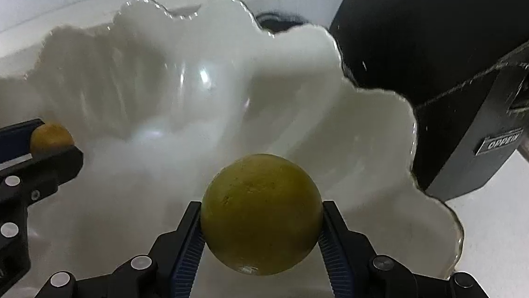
> Pushed sideways the long way to the frame's border, which border does the white scalloped bowl at [163, 98] hit, right or left?
Right
> Using clock directions with 12 straight ahead, is the white scalloped bowl at [163, 98] nearer 9 o'clock or 3 o'clock for someone in front of the camera facing it?
3 o'clock
